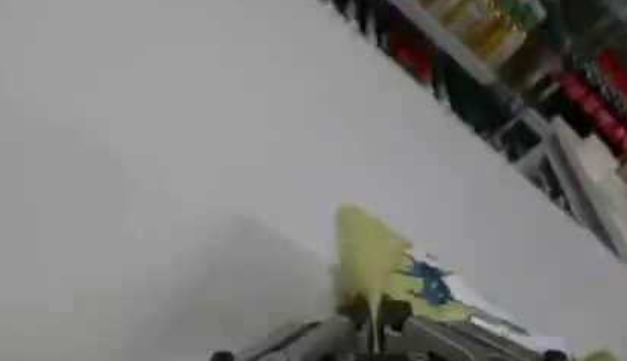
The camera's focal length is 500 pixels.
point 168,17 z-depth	13.3 inches.
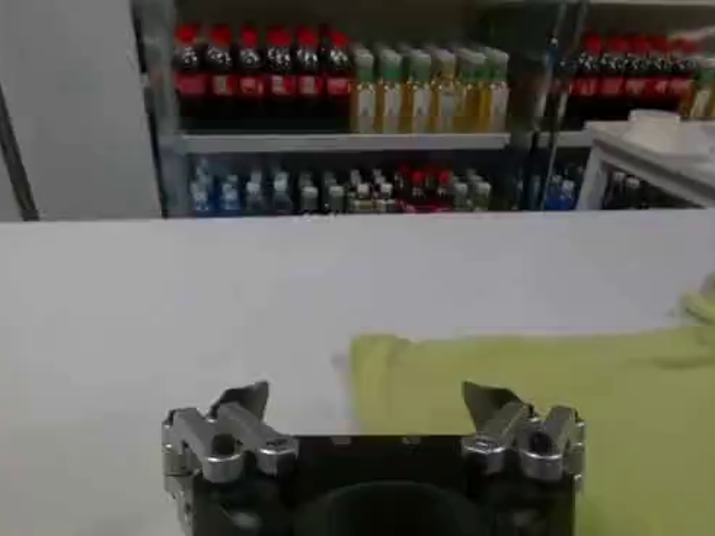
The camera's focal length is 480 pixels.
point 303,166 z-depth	56.8 inches.
